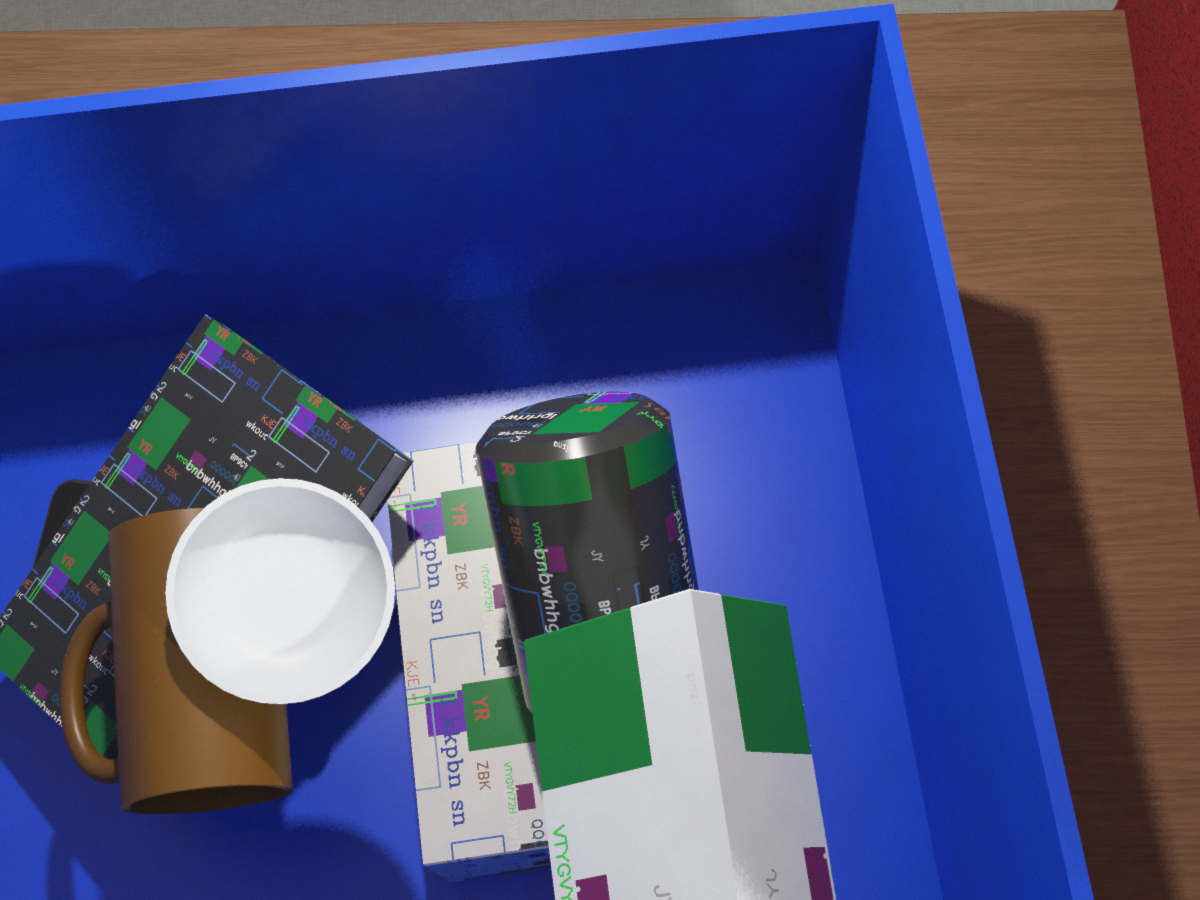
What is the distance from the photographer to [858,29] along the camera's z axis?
0.735 metres

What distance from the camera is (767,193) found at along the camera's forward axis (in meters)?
0.860

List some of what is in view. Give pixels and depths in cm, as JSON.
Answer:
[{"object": "mug", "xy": [167, 696], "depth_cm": 69.4}]

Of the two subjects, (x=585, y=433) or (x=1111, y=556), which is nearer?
(x=585, y=433)

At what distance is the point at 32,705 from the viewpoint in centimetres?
85.2

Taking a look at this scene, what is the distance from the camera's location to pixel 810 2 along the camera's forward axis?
2023 mm

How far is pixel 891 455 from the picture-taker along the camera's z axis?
0.813 m

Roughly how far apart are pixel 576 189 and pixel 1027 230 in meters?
0.262

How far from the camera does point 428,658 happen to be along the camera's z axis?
0.791 meters

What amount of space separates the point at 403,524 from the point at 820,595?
0.208 metres

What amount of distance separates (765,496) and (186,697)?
1.049 ft

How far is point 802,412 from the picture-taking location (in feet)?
2.968

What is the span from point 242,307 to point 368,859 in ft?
0.919

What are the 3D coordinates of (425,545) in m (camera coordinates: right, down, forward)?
(-0.079, 0.043, 0.809)

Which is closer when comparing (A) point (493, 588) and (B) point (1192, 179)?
(A) point (493, 588)

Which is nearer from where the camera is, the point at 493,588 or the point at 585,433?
the point at 585,433

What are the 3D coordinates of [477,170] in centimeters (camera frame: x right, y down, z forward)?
(-5.5, -12.5, 80.2)

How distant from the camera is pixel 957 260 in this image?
938 millimetres
